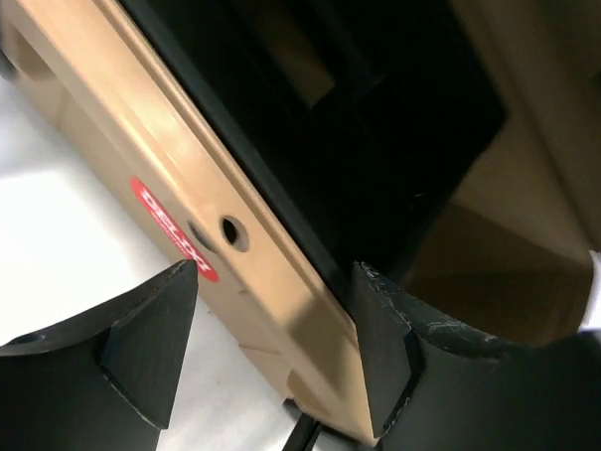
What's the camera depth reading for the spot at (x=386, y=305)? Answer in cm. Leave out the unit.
9.8
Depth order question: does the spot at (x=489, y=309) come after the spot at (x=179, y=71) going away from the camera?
yes
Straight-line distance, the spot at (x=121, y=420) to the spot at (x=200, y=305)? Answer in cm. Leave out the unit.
21.6
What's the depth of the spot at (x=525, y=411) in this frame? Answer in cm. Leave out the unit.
4.7
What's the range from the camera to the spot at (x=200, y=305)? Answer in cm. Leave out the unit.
29.5
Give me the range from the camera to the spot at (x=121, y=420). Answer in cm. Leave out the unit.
8.3
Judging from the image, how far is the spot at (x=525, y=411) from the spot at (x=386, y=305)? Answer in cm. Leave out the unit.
5.2
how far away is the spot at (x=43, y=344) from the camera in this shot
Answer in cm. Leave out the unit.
6.8
